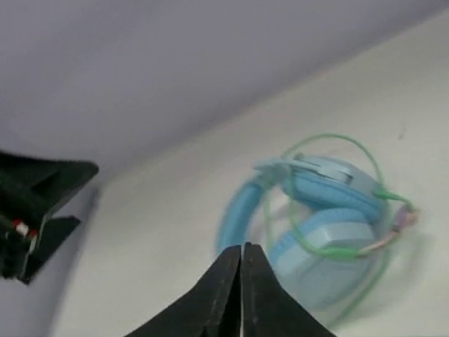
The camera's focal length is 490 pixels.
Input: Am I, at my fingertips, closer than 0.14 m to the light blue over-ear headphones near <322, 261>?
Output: No.
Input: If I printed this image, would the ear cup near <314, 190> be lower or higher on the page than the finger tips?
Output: Higher.
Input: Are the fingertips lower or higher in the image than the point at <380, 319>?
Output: Higher.
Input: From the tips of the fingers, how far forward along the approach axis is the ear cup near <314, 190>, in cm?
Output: About 24 cm.
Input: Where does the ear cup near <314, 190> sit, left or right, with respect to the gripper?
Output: Right.
